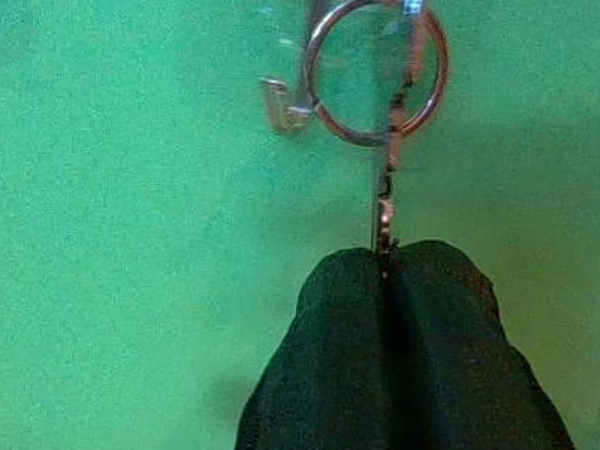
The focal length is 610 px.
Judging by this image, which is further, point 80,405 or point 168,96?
point 80,405

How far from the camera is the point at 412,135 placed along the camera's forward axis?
107 millimetres

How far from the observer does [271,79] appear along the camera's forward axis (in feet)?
0.370

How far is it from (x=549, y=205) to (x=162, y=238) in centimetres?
8.1

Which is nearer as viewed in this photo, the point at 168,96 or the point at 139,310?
the point at 168,96

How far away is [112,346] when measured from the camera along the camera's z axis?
0.508ft

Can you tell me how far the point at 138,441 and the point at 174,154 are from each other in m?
0.083

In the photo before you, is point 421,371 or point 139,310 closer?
point 421,371

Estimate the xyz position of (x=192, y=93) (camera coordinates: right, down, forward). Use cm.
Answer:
(-2.1, -2.6, 12.1)

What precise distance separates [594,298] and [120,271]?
0.336 feet

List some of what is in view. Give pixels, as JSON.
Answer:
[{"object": "clear stick-on hook", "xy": [285, 100]}, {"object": "silver key ring", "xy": [373, 66]}]

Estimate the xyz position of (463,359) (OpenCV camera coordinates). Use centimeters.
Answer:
(1.9, 1.6, 7.0)

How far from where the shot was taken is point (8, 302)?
16.3 centimetres

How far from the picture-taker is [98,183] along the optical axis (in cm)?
13.7

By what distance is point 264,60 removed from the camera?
11.2 cm

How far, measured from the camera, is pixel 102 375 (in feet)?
0.525

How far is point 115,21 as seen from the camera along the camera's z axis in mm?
122

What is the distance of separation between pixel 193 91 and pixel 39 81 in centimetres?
3.8
